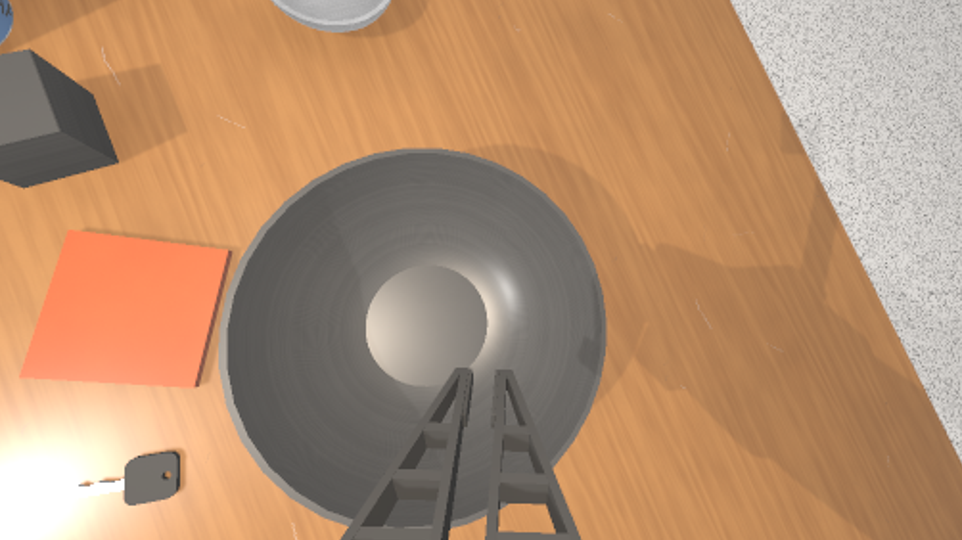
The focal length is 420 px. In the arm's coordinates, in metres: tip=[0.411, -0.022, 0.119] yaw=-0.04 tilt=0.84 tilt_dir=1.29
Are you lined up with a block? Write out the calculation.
Block: pixel (39, 123)
Spot straight below the gripper: (444, 346)
Error right in the picture ~ -0.195 m
Error up in the picture ~ 0.098 m
Picture right, in the arm's axes = (cos(yaw), sin(yaw)) = (cos(-0.04), sin(-0.04)) = (0.999, -0.040)
Picture up, in the arm's axes = (-sin(yaw), cos(yaw)) = (0.040, 0.999)
Move = error right * picture right + error up * picture up = -0.195 * (0.999, -0.040) + 0.098 * (0.040, 0.999) = (-0.191, 0.106) m
Goal = tip + move = (0.411, -0.022) + (-0.191, 0.106) = (0.220, 0.084) m
Length of the move = sqrt((-0.191)**2 + 0.106**2) = 0.218 m
Lined up (within 0.02 m)? 0.218 >= 0.02, so no
